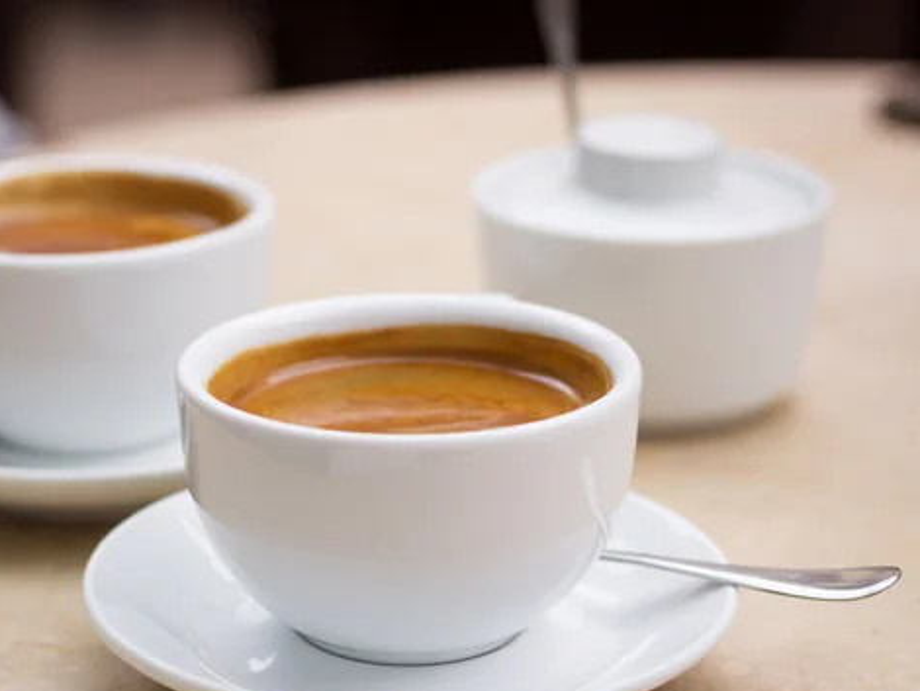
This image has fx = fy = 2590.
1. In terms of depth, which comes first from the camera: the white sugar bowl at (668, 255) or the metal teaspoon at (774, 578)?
The metal teaspoon
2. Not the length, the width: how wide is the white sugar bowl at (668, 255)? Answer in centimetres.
~9.9 centimetres
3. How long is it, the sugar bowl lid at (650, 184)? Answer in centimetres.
~10.1 centimetres
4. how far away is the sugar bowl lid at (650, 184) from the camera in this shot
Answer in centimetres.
~73.5 centimetres
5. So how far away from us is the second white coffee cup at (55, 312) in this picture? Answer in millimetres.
~680 millimetres
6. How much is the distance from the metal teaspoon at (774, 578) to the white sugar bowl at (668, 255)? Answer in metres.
~0.141 metres
